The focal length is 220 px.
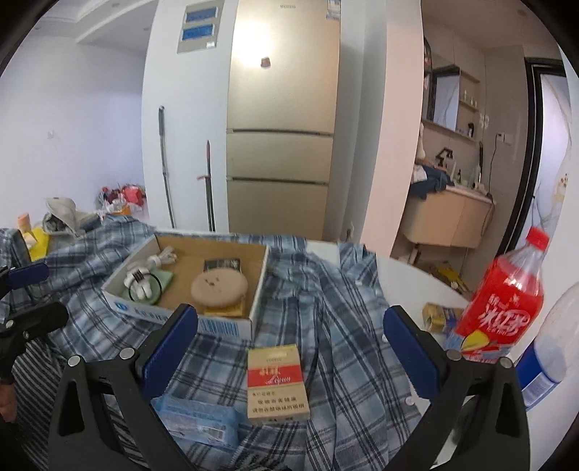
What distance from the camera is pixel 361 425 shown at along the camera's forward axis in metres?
0.15

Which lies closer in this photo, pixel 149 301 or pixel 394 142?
pixel 149 301

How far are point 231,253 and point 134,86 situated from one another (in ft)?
12.10

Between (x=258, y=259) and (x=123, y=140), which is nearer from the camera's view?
(x=258, y=259)

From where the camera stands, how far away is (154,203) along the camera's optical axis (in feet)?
5.56

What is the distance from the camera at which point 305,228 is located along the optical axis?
1.20m

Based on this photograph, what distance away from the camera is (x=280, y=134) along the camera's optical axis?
0.97m

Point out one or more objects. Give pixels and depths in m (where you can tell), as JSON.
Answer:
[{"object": "white table", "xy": [409, 279], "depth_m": 0.406}, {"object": "fridge", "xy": [282, 145], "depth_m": 0.999}, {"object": "blue plaid shirt", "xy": [326, 326], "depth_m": 0.279}, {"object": "red soda bottle", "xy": [507, 301]}, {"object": "clear bottle", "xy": [557, 348]}, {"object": "open cardboard box", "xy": [188, 286]}]

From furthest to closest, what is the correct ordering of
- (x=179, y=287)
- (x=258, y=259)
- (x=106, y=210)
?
(x=106, y=210), (x=258, y=259), (x=179, y=287)

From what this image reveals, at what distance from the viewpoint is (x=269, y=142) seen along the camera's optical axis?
99.5 centimetres

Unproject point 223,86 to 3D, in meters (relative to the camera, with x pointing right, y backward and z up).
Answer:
(-0.466, -1.252, 1.109)

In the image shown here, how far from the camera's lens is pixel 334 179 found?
1581mm

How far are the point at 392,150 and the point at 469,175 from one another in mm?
1086

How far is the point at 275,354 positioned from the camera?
0.22 meters

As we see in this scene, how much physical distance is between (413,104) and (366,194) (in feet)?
2.04

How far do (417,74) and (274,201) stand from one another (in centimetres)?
110.1

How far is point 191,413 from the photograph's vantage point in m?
0.14

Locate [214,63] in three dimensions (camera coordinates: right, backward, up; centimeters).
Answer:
(-53.6, -115.8, 128.9)
